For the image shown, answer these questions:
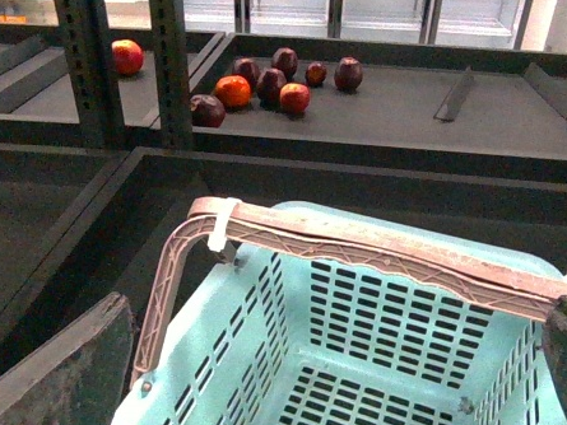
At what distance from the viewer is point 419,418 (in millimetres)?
537

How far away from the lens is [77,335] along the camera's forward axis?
0.276 feet

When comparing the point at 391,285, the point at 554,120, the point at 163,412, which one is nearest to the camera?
the point at 163,412

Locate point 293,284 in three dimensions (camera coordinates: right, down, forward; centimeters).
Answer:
(1.1, 7.8, 55.8)

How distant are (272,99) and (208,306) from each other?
0.969m

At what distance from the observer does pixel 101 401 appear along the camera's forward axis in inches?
3.42

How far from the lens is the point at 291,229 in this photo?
0.313m

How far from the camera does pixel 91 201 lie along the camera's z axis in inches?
30.38

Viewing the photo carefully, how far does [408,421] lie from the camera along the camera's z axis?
0.532m

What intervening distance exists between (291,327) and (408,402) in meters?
0.151

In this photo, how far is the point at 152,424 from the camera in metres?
0.350

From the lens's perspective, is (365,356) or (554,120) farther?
(554,120)

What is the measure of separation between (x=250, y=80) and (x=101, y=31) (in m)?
0.562

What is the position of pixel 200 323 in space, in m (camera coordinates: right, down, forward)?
(-0.064, 0.087, 0.398)

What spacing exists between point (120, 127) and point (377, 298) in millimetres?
638

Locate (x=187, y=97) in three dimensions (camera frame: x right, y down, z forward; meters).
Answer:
(-0.166, -0.201, 0.882)

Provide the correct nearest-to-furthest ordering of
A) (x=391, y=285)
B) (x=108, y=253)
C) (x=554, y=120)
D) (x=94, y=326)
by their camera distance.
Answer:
(x=94, y=326) < (x=391, y=285) < (x=108, y=253) < (x=554, y=120)

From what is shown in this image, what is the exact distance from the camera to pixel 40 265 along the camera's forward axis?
643 millimetres

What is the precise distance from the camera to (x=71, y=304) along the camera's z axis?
662 mm

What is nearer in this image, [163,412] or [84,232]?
[163,412]

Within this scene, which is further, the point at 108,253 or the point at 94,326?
the point at 108,253

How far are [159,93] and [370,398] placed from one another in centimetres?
58.9
